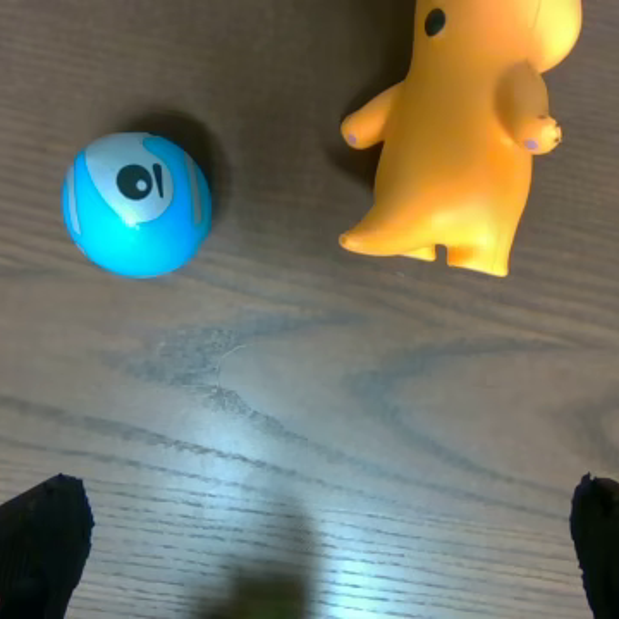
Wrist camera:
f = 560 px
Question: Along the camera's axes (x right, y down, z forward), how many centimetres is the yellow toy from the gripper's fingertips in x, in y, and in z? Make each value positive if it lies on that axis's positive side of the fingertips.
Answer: [5.1, -10.4, 11.1]

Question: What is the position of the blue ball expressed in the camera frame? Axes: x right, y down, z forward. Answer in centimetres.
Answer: [-7.0, -4.4, 20.5]

